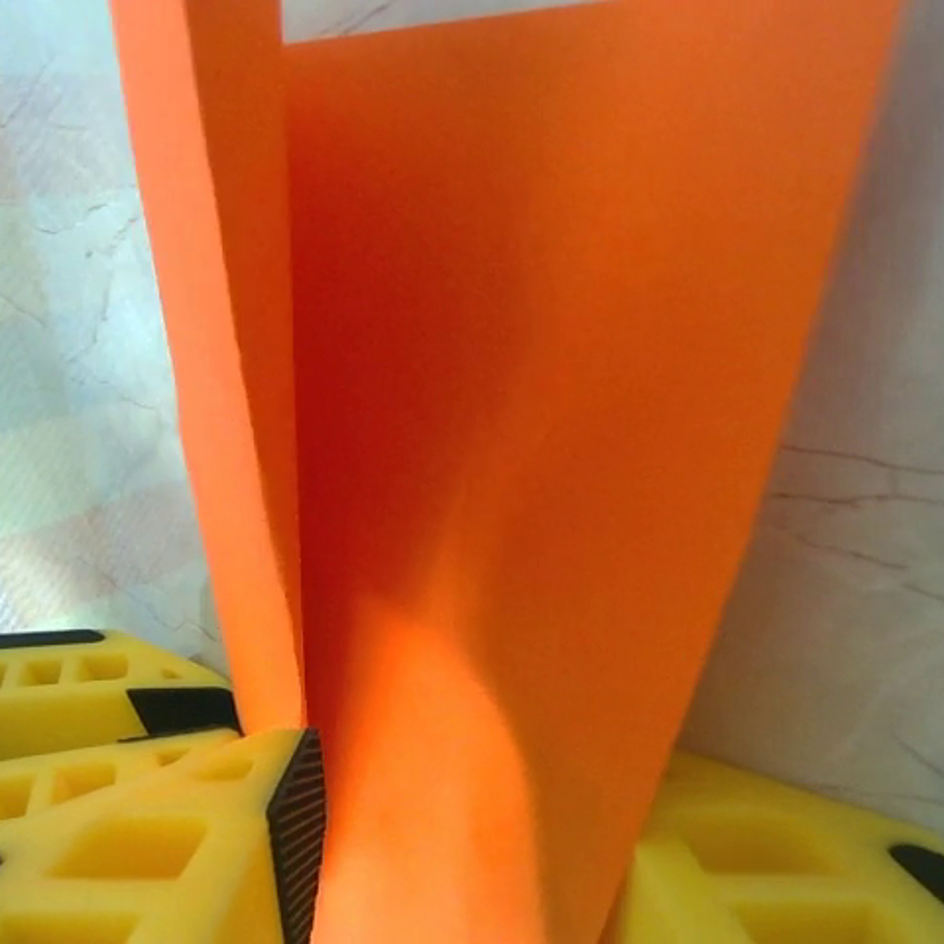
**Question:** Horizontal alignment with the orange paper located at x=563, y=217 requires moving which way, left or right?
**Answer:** Right

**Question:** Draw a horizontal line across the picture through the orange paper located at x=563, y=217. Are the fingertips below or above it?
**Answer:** Below

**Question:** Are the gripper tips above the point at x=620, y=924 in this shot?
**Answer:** Yes

